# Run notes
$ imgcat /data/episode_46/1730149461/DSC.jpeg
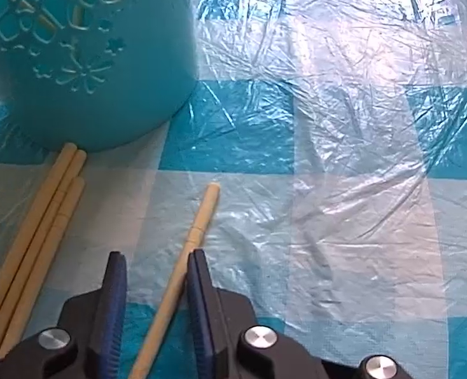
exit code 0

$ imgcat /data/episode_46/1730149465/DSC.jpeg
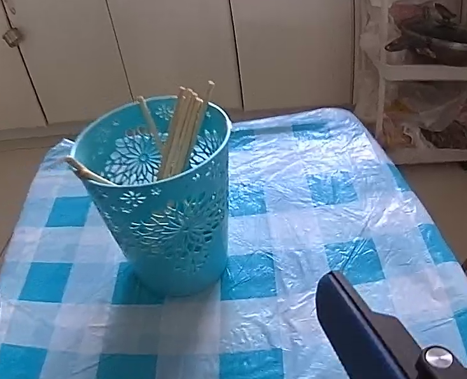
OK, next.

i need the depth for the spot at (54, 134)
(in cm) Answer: 139.6 cm
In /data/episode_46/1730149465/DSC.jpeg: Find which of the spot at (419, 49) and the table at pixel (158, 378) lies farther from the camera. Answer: The spot at (419, 49)
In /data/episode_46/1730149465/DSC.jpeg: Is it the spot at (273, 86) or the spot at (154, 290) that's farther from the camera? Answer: The spot at (273, 86)
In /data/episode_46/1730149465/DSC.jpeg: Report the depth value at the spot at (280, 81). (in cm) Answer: 121.1 cm
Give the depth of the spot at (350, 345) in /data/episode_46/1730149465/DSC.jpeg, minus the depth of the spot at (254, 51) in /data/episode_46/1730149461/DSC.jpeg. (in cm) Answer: -9.3 cm
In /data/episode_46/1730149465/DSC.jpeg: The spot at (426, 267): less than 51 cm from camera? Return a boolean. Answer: True
